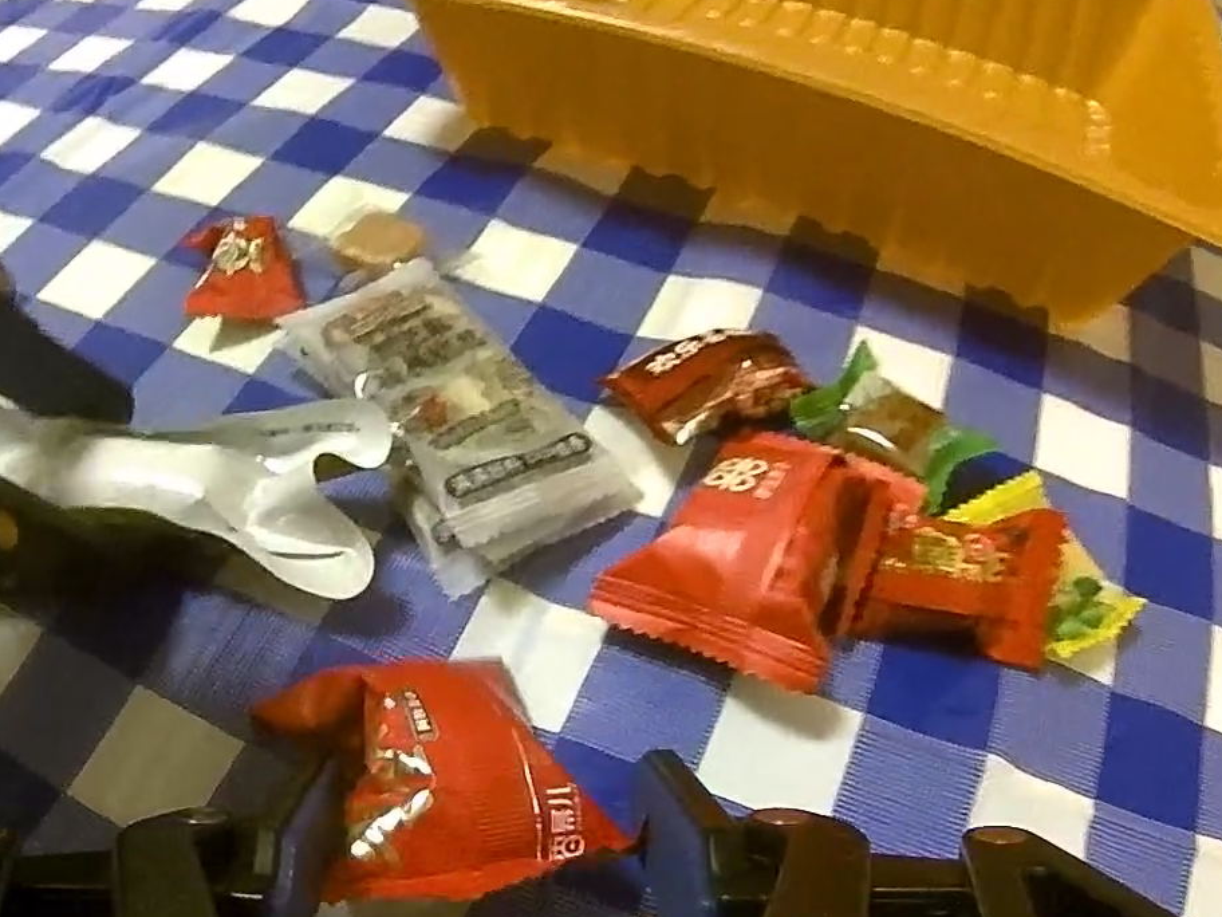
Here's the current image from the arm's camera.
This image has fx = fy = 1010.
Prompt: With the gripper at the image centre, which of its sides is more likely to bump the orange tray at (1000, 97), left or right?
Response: right

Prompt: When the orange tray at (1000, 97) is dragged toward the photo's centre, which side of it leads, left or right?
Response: left

